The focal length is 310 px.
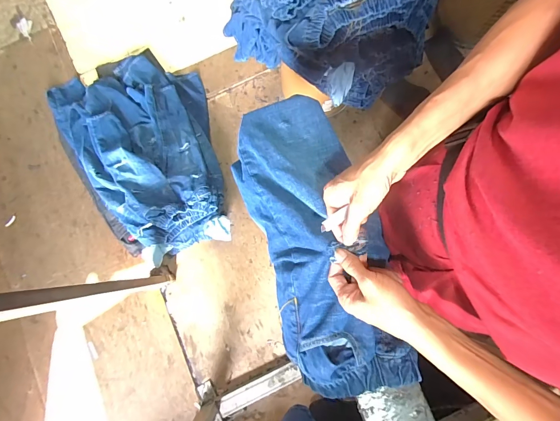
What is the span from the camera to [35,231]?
1.437 metres

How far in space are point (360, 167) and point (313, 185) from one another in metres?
0.113

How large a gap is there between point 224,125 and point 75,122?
0.683 meters

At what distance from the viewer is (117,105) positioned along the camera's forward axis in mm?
1419

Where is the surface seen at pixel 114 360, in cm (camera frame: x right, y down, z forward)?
(-66.7, 60.0, 126.4)

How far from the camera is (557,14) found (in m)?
0.300

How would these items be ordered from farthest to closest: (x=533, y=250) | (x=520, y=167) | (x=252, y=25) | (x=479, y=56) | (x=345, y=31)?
(x=252, y=25) > (x=345, y=31) > (x=479, y=56) > (x=520, y=167) > (x=533, y=250)

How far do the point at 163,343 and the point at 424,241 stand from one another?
4.155 ft

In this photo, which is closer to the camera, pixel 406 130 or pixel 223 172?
pixel 406 130

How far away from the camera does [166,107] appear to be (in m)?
1.408

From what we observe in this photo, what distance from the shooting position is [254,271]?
1410 millimetres

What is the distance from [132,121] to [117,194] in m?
0.345

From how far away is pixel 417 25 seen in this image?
2.507 ft

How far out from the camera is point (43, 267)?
1.489 metres

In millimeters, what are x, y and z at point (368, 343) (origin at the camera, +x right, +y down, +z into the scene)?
(128, 192, 456)

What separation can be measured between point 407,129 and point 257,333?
1.184 meters

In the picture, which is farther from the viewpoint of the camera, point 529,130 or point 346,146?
point 346,146

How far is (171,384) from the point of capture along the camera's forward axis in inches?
51.42

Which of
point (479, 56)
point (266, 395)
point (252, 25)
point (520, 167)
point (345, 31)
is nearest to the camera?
point (520, 167)

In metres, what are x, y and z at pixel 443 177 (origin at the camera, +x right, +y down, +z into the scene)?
(0.191, -0.038, 0.367)

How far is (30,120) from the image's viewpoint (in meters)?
1.557

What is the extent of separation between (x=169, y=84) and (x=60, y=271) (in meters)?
0.992

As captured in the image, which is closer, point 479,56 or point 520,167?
point 520,167
